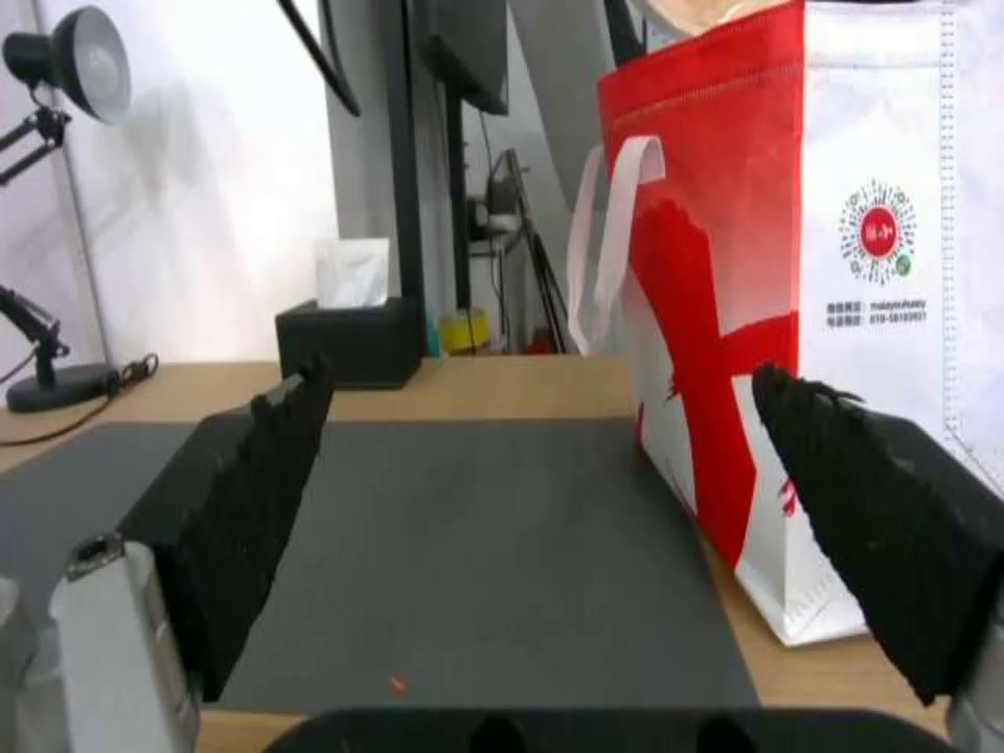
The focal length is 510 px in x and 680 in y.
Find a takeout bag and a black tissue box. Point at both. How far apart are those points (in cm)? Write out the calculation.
Takeout bag: pixel (803, 153), depth ≈ 28.9 cm
Black tissue box: pixel (374, 346), depth ≈ 77.6 cm
Difference across the image ≈ 37.4 cm
Depth difference = 77.6 − 28.9 = 48.7 cm
Total distance = √(difference across the image² + depth difference²) = √(37.4² + 48.7²) = 61.4 cm
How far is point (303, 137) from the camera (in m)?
0.899
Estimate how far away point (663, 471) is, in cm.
44.7
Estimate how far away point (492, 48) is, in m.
1.286
